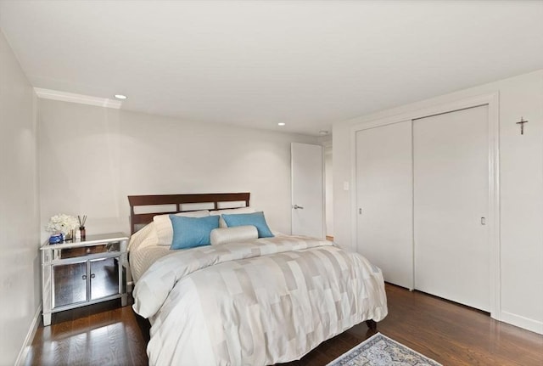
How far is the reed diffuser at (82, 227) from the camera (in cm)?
304.2
